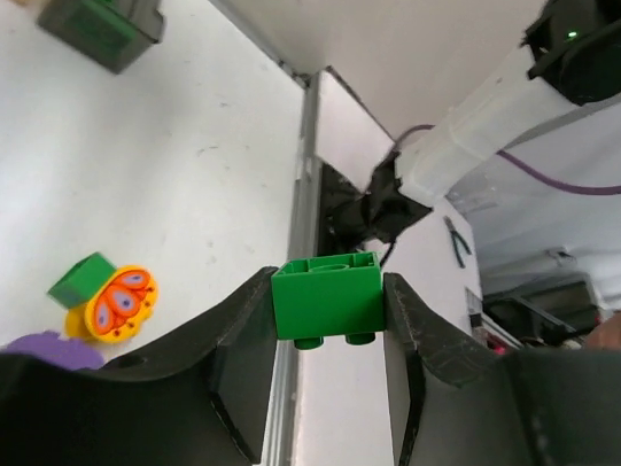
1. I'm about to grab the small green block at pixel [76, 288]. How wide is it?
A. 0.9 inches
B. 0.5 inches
A
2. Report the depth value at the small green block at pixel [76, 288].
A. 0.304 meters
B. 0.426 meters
A
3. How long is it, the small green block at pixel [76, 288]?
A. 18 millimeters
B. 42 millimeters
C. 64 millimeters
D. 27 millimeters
B
